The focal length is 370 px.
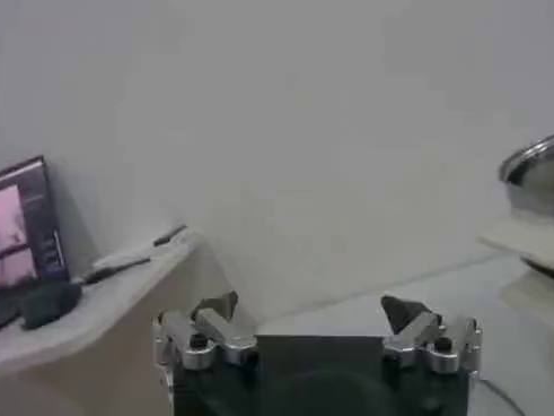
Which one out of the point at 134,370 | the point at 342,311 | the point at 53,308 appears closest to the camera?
the point at 53,308

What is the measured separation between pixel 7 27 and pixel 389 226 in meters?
0.785

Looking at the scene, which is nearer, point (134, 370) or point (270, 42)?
point (270, 42)

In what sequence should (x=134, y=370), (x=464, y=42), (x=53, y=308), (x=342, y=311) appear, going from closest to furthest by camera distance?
(x=53, y=308), (x=464, y=42), (x=342, y=311), (x=134, y=370)

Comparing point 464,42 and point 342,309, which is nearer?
point 464,42

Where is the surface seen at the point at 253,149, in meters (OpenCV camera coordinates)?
(-0.041, -0.104, 0.669)

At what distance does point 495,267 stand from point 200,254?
0.533m

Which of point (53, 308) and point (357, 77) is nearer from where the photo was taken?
point (53, 308)

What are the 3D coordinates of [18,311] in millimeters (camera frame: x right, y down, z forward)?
(-413, 165, 609)

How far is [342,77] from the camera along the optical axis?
610 mm

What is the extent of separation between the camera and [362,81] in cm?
60.5

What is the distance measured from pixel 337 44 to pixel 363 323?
454 millimetres

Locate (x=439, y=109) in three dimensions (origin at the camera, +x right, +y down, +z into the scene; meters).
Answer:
(0.264, -0.160, 0.592)

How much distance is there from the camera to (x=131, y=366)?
83.4 centimetres

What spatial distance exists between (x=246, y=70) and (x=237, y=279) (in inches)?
15.37

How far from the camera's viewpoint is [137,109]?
69.2cm

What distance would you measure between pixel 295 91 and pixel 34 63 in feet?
1.619

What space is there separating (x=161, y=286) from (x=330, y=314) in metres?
0.348

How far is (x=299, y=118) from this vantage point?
0.640 metres

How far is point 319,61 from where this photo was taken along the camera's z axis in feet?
2.002

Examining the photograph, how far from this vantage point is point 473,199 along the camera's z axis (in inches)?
24.32

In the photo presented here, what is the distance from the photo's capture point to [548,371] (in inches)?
14.97

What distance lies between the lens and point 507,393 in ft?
1.232
